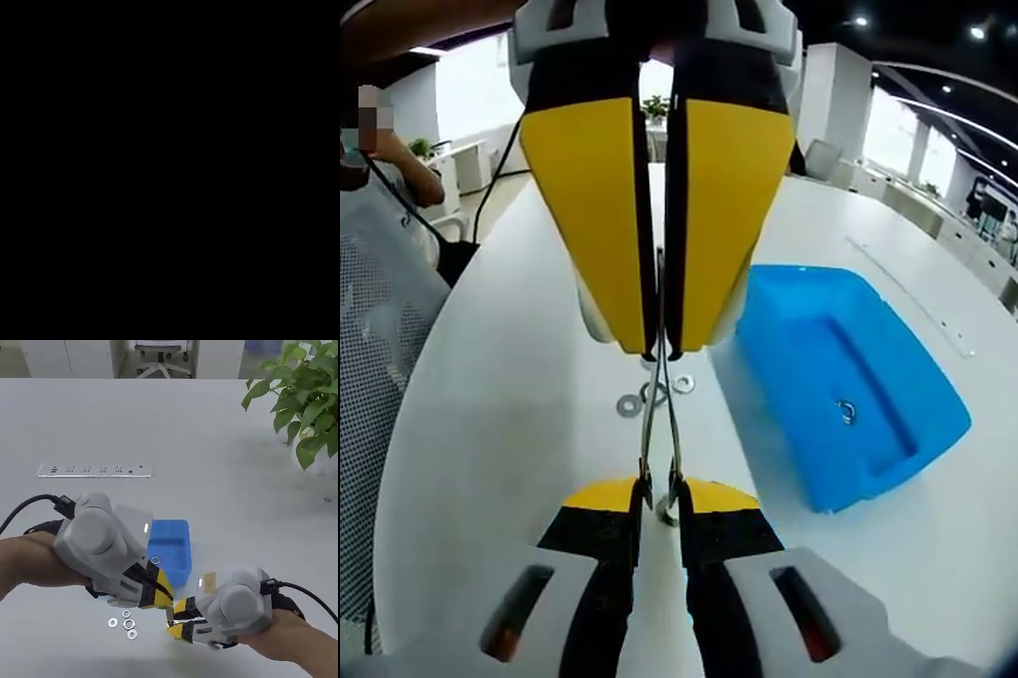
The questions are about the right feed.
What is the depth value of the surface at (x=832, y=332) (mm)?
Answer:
239 millimeters or so.
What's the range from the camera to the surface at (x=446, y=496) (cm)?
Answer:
It's roughly 11.0 centimeters from the lens.
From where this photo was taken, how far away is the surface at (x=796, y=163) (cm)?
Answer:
Maybe 187.6 centimeters.
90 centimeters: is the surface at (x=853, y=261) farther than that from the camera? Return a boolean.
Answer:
false
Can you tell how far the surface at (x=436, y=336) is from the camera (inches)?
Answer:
Roughly 7.7 inches from the viewpoint.
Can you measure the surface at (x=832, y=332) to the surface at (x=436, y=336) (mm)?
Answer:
Estimated: 345 millimeters.
